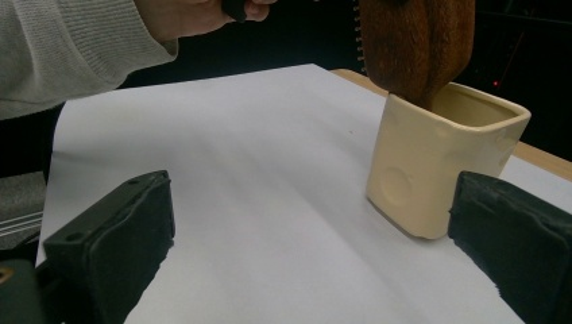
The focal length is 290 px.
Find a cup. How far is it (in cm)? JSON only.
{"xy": [439, 162], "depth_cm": 20.3}
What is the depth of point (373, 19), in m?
0.215
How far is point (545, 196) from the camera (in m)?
0.305
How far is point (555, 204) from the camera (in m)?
0.296
